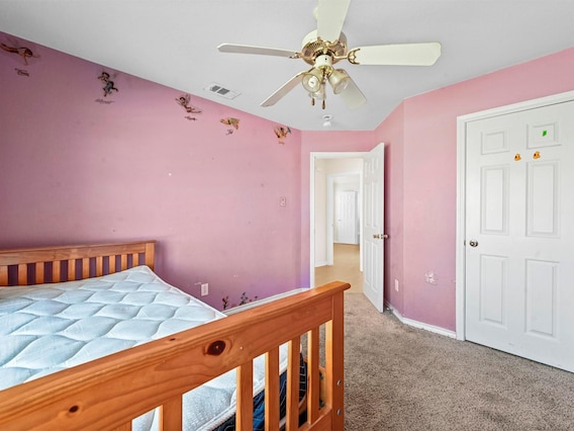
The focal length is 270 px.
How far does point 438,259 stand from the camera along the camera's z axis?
2498 mm

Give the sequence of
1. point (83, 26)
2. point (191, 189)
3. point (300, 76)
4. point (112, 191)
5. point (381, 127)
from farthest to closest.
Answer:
point (381, 127), point (191, 189), point (112, 191), point (83, 26), point (300, 76)

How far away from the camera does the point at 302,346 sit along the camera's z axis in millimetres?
2163

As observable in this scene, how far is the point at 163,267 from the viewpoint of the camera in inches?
96.4

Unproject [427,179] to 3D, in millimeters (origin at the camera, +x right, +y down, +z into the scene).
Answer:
(1339, -342, 2550)

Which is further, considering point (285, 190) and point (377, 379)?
point (285, 190)

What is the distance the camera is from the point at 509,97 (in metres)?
2.09

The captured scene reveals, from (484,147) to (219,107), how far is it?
2480mm

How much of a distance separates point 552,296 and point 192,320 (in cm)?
248

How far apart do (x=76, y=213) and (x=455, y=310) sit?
320cm

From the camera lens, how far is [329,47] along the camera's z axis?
1.26 meters

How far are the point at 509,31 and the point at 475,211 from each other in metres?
1.29

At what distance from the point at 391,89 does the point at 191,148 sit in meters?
1.96

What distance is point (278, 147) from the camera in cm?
341

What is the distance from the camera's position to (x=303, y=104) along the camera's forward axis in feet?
9.10

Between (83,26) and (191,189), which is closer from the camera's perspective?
(83,26)

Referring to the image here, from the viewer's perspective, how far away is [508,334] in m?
2.13

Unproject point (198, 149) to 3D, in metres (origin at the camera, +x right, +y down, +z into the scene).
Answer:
(-0.89, -0.66, 2.66)

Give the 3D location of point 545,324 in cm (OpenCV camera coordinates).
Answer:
(191, 80, 199)

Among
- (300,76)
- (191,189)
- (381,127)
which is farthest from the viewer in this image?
(381,127)

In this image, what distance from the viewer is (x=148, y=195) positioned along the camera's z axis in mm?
2341

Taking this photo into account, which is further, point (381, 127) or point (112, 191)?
point (381, 127)

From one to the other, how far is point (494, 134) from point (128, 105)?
9.91 ft
